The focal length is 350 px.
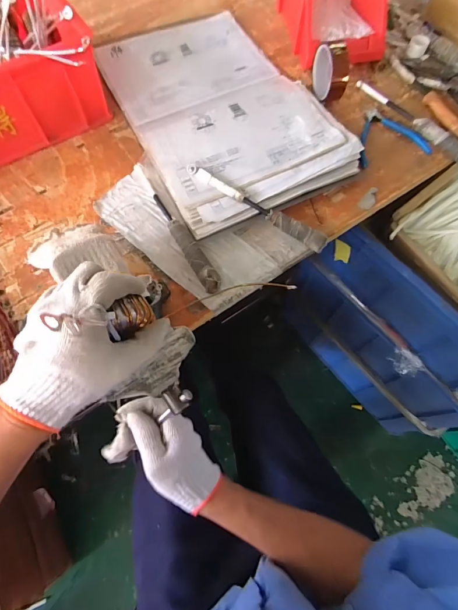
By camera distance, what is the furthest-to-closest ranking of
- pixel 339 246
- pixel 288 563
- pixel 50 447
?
pixel 50 447
pixel 339 246
pixel 288 563

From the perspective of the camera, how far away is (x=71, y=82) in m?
0.554

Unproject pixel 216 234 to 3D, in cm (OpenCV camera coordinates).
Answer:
(-1.9, -10.9, 55.1)

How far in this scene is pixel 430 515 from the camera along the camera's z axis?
103.0cm

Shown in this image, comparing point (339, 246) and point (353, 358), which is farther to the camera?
point (353, 358)

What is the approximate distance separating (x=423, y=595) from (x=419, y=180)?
1.909 ft

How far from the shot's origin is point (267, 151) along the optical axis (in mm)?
588

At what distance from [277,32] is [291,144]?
0.342 meters

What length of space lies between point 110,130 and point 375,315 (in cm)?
65.5

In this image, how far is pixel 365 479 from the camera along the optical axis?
1072 mm

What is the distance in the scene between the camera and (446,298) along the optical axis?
0.625 m

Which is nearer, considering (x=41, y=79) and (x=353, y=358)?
(x=41, y=79)

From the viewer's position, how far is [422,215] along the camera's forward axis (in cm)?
70.9

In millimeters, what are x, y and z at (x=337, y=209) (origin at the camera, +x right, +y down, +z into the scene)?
(177, -156, 581)

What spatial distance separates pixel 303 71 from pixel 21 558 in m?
1.230

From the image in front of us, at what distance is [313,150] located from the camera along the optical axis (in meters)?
0.583

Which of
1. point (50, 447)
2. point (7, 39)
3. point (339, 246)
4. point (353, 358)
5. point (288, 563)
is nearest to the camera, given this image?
point (288, 563)

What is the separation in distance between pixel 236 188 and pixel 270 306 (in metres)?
0.726

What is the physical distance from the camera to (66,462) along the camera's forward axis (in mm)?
1125

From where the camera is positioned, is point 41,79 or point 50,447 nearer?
point 41,79

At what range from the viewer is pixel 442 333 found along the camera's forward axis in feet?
2.120

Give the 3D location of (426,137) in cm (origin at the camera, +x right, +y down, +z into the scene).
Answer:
(34.9, -29.7, 62.8)

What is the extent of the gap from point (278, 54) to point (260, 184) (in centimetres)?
35.7
